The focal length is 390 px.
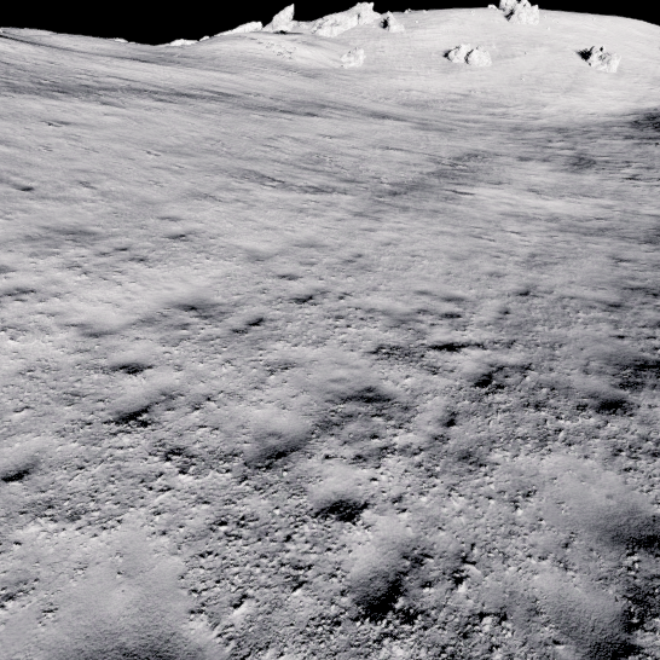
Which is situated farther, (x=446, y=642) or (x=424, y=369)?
(x=424, y=369)

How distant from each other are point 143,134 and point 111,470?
1579cm

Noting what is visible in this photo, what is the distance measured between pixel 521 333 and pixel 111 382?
796 cm

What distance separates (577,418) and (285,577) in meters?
5.16

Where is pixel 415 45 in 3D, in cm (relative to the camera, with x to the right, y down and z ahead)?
(1588, -5284, 6824)

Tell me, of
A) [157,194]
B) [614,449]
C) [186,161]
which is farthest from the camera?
[186,161]

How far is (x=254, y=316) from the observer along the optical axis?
804 centimetres

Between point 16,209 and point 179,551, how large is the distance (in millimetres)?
9955

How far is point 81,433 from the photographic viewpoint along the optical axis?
553 centimetres

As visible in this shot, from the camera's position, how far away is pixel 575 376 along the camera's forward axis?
7.23 metres

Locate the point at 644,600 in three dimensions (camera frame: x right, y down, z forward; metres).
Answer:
(3.44, 2.94, 4.19)

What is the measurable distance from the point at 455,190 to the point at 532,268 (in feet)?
24.0

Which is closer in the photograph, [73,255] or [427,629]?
[427,629]

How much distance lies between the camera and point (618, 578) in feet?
14.3

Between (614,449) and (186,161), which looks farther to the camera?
(186,161)

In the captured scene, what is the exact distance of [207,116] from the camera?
2067 cm

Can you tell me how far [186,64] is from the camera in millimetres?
38877

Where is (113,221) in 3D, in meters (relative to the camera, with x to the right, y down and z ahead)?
(-5.64, -2.86, 10.31)

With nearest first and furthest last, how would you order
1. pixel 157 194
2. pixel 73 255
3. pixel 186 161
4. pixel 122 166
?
pixel 73 255 < pixel 157 194 < pixel 122 166 < pixel 186 161

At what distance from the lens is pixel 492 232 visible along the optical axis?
13.2 metres

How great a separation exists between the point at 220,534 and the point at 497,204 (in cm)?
1592

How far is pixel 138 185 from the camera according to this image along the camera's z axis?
1229 centimetres

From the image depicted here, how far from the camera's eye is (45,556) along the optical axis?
4.32 m
